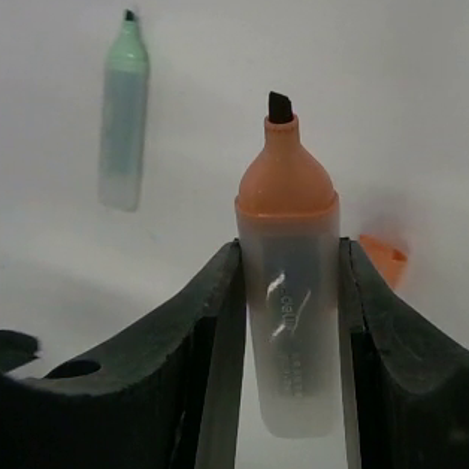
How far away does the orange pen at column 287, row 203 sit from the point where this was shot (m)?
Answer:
0.129 m
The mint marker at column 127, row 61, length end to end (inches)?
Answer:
4.2 in
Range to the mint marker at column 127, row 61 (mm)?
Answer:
300 mm
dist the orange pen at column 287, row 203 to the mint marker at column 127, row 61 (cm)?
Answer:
20.4 cm
